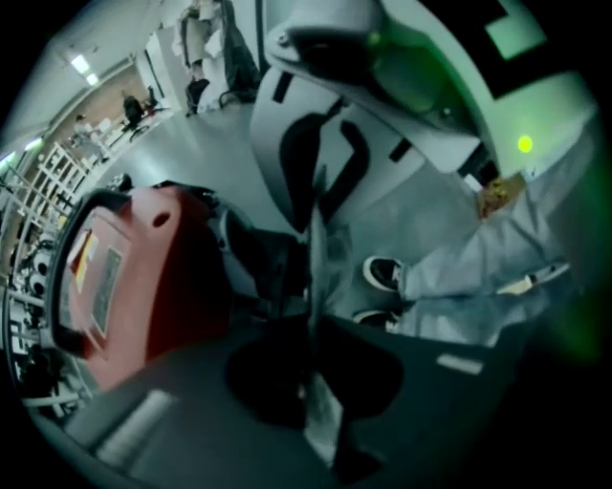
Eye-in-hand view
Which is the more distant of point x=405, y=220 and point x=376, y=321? point x=405, y=220
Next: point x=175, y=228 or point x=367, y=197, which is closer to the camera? point x=175, y=228
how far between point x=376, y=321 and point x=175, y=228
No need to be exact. 0.55 meters
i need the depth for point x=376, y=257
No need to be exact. 0.52 meters
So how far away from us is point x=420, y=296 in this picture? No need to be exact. 0.40 meters
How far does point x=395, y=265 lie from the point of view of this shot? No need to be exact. 0.48 meters
